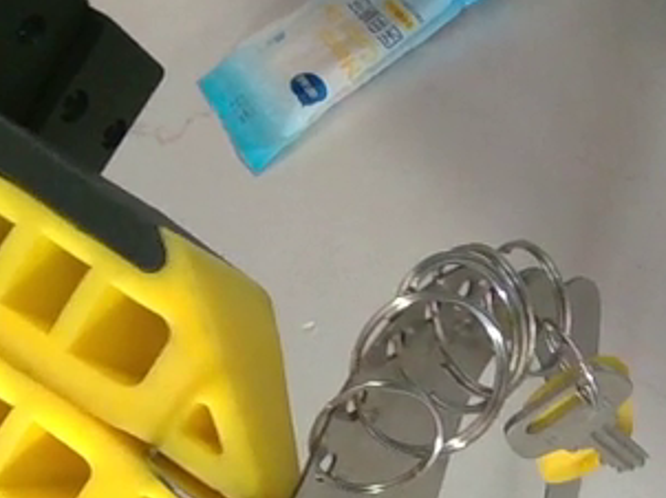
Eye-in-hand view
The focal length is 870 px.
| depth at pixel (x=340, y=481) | 11.4 cm |
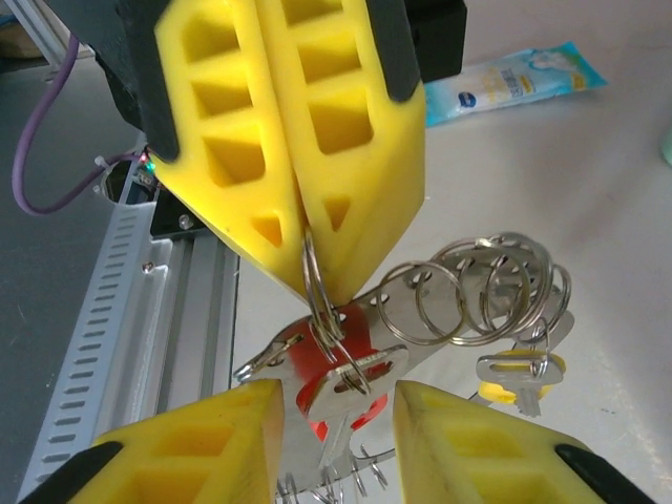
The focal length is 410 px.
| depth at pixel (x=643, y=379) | 24.3 cm |
